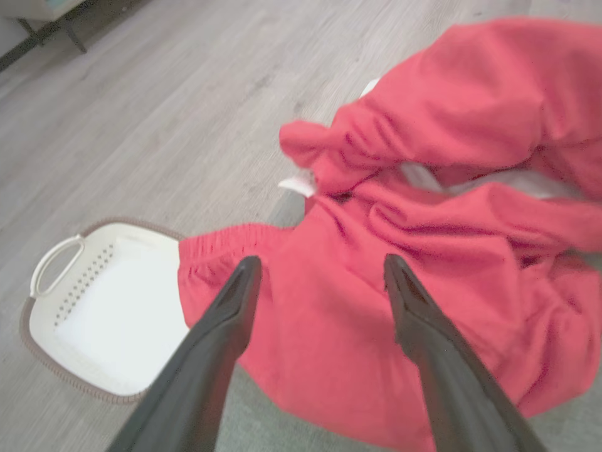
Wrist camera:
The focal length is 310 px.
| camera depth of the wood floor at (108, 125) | 98.9 cm |
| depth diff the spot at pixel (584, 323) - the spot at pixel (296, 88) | -80.1 cm |
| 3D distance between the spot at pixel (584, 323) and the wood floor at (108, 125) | 118.3 cm |
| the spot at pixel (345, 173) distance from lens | 17.6 cm |
